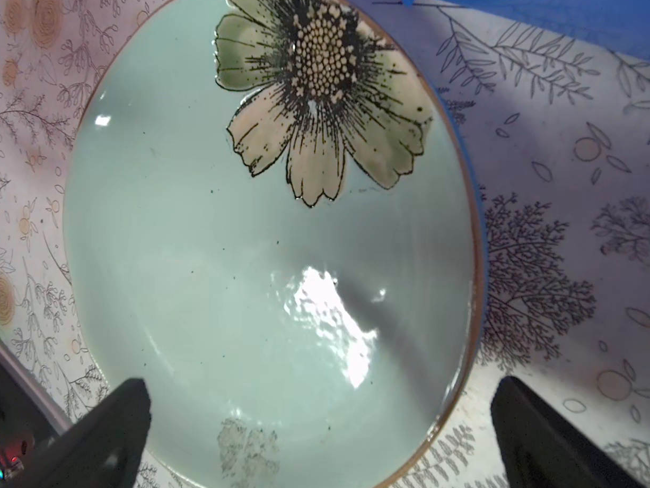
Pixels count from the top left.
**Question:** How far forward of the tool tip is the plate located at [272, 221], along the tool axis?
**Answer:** 6.8 centimeters

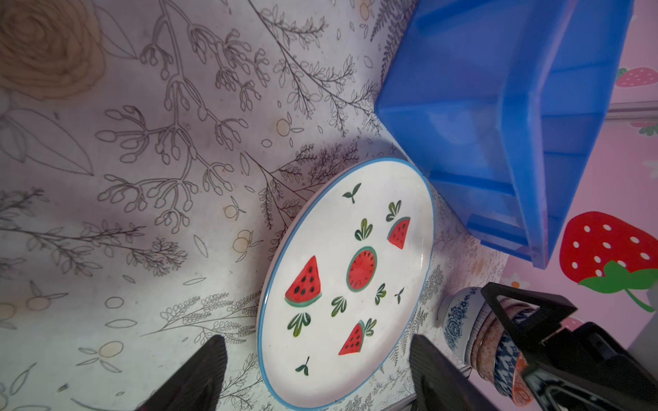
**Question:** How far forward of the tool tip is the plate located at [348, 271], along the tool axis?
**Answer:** 9.3 centimeters

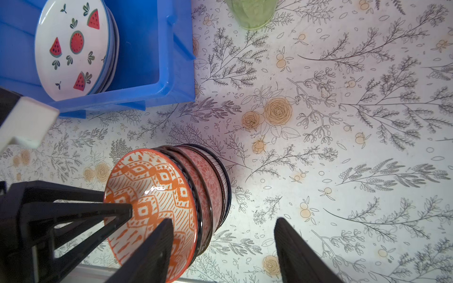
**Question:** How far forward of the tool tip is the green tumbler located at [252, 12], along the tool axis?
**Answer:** 18.3 centimeters

